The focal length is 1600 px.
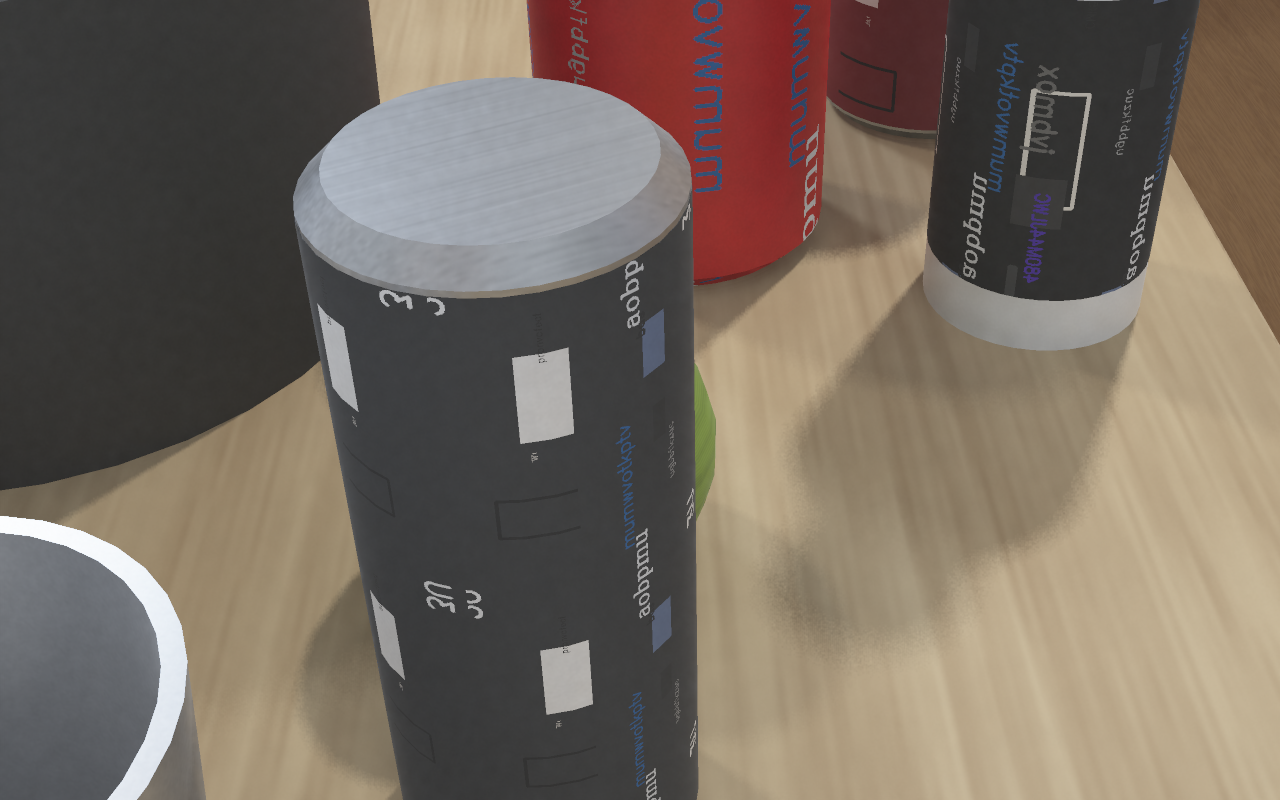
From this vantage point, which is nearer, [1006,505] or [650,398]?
[650,398]

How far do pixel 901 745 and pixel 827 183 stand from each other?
0.687 feet

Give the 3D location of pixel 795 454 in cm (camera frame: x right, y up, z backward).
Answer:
(3.6, -1.3, -36.9)

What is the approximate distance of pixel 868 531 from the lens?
348mm

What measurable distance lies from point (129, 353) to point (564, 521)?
0.178m

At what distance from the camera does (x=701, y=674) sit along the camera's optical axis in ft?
1.038

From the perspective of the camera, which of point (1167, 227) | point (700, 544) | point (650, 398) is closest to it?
point (650, 398)

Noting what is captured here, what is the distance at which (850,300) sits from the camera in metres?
0.418

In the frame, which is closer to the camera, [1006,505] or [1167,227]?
[1006,505]

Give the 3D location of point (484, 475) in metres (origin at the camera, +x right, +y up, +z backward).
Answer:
(-0.020, -0.010, -0.210)

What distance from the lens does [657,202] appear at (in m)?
0.203

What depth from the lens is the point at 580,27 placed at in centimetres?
38.3

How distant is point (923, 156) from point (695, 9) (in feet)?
0.423

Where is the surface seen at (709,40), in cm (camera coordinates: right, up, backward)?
(1.6, 8.5, -37.7)

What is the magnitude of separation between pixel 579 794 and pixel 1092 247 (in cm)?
20.0

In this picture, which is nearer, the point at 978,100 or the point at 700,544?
the point at 700,544

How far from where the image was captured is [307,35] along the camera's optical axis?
362 mm

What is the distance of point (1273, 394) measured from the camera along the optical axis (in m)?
0.382

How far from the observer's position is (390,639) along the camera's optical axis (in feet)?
0.795

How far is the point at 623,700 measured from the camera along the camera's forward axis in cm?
24.3

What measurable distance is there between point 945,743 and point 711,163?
0.161 metres

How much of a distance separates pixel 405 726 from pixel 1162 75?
22.4cm

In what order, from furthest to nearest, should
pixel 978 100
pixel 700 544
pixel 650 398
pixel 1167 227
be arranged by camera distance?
pixel 1167 227, pixel 978 100, pixel 700 544, pixel 650 398
